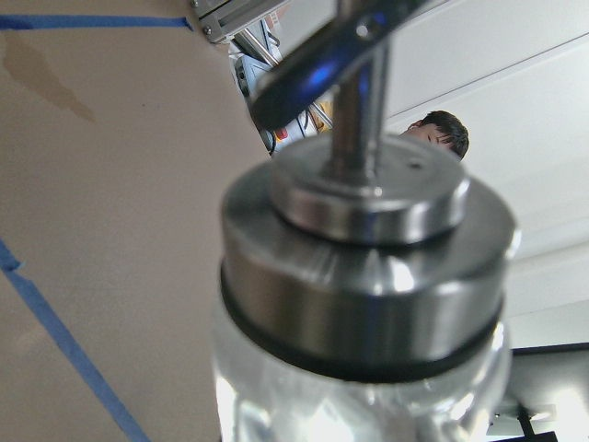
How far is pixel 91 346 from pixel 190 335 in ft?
0.29

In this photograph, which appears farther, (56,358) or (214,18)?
(214,18)

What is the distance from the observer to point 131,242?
300 mm

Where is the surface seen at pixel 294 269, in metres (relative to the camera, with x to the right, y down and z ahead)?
(0.000, 0.026, 0.221)

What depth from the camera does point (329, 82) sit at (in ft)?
0.63

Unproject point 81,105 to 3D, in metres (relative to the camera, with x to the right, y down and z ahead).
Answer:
(-0.152, -0.081, 0.301)

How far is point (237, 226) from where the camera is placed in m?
0.26

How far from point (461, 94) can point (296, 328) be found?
222.3 centimetres

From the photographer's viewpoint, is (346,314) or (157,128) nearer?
(346,314)

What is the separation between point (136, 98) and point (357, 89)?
225mm

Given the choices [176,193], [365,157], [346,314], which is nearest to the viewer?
[346,314]

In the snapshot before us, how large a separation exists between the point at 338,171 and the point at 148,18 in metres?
0.30

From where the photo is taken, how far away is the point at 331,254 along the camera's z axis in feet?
0.75

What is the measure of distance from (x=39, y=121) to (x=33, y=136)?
13mm

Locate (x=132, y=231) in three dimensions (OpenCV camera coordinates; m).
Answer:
(-0.117, 0.009, 0.305)

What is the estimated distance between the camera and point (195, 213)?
0.38 metres

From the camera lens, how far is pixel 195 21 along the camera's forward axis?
19.95 inches

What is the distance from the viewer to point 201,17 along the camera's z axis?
20.02 inches

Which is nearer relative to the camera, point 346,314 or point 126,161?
point 346,314

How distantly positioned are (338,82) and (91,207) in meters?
0.18

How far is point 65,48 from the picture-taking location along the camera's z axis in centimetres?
30.5

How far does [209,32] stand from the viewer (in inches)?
20.16

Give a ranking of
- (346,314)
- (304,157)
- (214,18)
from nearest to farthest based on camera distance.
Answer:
(346,314), (304,157), (214,18)
